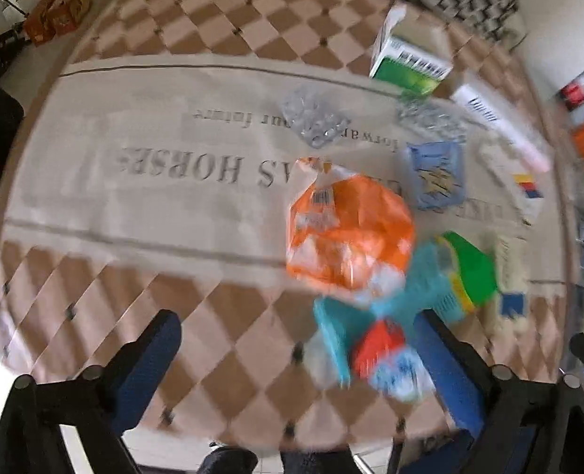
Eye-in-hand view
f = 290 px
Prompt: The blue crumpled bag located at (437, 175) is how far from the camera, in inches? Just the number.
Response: 10.2

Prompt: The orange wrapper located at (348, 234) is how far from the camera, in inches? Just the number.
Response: 7.6

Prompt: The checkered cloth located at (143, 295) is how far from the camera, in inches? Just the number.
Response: 8.5

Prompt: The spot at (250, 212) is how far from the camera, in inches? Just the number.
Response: 9.4

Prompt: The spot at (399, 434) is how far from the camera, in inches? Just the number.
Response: 8.5

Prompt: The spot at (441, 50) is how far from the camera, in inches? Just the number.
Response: 9.3

